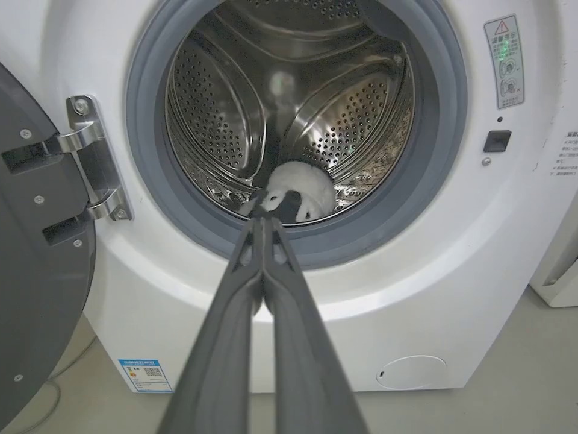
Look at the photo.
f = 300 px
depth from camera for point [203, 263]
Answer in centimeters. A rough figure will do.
about 39 centimeters
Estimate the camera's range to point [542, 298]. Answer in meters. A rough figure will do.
about 0.75 meters
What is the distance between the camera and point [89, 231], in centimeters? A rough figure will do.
about 29 centimeters
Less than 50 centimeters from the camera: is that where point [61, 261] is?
yes
